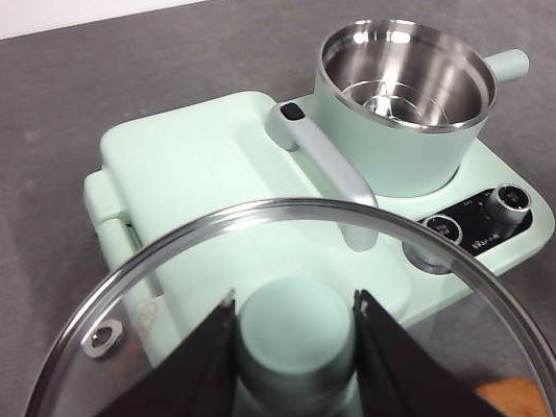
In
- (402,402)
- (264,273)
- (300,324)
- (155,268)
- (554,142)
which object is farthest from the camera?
(554,142)

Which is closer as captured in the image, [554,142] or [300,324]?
[300,324]

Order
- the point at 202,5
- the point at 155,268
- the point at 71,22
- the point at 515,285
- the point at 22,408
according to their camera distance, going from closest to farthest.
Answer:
the point at 155,268 < the point at 22,408 < the point at 515,285 < the point at 71,22 < the point at 202,5

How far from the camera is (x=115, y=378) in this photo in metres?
0.159

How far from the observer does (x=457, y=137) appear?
0.373 m

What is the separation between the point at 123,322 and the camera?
167 millimetres

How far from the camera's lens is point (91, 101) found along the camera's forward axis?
0.561m

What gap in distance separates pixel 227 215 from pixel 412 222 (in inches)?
2.89

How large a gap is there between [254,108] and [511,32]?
20.83 inches

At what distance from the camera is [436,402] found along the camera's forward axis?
0.241 feet

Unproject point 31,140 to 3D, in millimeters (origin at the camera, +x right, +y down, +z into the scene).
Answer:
(-261, -73, 515)

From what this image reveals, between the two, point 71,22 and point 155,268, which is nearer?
point 155,268

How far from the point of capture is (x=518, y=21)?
76.3 cm

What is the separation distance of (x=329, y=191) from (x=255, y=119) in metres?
0.106

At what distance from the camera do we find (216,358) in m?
0.095

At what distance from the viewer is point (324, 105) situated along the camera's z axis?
0.401 meters

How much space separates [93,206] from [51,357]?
0.235 meters

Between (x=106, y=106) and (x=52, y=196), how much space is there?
138 mm

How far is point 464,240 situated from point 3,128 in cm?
48.3

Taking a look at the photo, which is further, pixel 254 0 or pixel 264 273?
pixel 254 0

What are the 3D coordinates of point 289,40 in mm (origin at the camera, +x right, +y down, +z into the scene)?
(17, -242, 676)

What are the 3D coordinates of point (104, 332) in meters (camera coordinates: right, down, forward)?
(-0.058, 0.041, 0.163)

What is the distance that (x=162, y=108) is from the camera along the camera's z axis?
0.561 m
